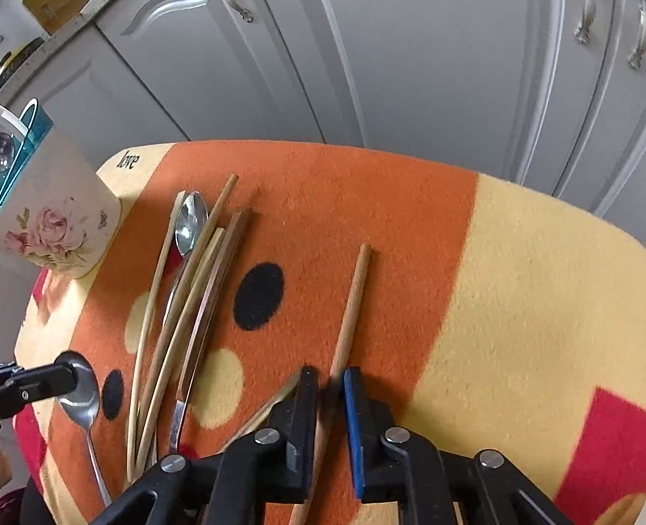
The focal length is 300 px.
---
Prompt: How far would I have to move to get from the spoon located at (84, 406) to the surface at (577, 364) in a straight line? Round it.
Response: 11 in

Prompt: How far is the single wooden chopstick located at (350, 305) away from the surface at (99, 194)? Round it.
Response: 9 in

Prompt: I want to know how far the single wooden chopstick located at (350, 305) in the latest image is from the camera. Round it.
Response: 5 in

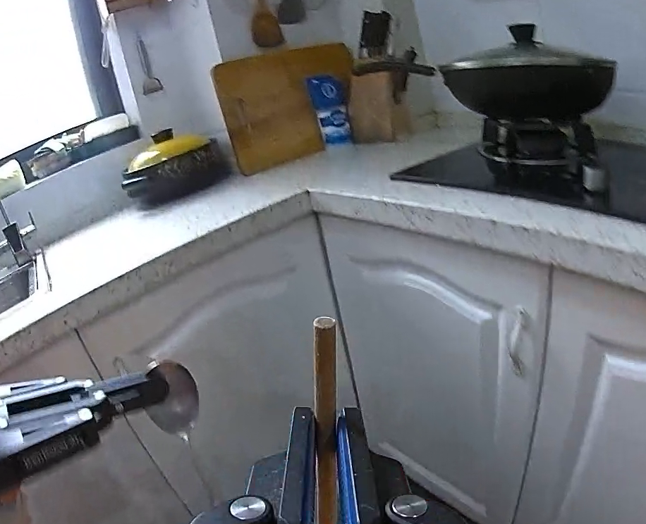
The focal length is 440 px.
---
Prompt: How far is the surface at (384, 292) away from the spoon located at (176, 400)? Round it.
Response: 21 in

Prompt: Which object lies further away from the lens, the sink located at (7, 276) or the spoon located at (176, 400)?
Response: the sink

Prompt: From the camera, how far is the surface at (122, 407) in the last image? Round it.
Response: 9 in

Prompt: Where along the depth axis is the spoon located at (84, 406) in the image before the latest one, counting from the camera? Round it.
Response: 5 in

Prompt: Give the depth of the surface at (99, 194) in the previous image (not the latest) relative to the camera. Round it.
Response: 8 in

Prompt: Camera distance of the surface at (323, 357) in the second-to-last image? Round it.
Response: 5 in

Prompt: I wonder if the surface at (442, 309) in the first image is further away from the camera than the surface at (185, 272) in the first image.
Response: no

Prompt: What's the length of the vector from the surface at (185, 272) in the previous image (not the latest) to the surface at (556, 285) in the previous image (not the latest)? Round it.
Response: 8 in

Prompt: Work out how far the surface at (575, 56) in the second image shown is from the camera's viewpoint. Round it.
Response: 20 in

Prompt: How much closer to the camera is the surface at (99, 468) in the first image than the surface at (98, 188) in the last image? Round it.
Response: 36 in

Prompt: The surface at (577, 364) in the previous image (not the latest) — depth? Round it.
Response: 4 in

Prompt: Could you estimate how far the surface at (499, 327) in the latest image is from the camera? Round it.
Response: 22 in

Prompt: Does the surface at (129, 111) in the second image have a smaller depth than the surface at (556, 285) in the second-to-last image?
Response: no

